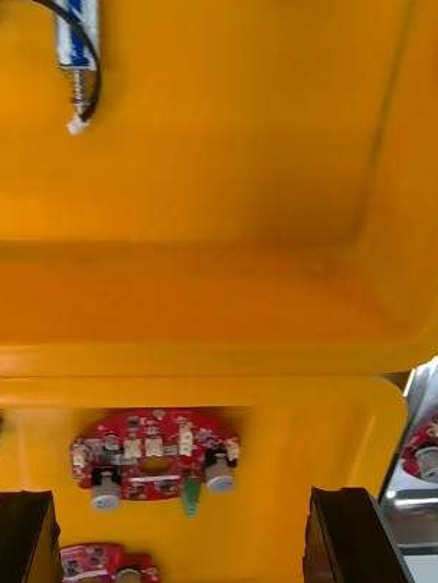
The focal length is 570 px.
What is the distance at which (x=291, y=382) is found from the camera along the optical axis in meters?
0.22

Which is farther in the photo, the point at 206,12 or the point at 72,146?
the point at 72,146

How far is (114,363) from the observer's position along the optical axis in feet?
0.68

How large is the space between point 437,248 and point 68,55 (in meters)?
0.15

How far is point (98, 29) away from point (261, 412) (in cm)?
21.7

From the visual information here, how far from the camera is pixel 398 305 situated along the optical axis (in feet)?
0.76

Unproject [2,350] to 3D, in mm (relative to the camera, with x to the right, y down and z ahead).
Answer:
(-75, 20, 195)

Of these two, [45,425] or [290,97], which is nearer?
[290,97]

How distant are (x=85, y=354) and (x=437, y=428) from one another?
22.1 centimetres

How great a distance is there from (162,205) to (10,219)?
6.5 centimetres

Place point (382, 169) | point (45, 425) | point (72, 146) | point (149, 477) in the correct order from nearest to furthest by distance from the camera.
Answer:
1. point (72, 146)
2. point (382, 169)
3. point (45, 425)
4. point (149, 477)

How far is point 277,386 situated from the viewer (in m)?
0.22

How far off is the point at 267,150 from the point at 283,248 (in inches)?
1.94

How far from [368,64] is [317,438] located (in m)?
0.18

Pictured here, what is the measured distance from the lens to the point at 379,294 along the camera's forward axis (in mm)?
242

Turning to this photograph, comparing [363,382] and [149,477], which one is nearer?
[363,382]

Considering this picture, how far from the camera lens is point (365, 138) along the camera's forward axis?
9.55 inches

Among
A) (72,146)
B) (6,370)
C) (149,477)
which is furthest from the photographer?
(149,477)

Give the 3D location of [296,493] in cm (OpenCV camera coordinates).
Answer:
(4.2, 11.1, 32.7)

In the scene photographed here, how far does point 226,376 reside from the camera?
0.22 meters

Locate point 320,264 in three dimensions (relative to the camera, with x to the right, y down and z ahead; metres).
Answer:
(0.046, -0.013, 0.261)

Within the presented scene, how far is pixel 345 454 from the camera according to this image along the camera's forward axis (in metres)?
0.27

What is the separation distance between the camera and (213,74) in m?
0.22
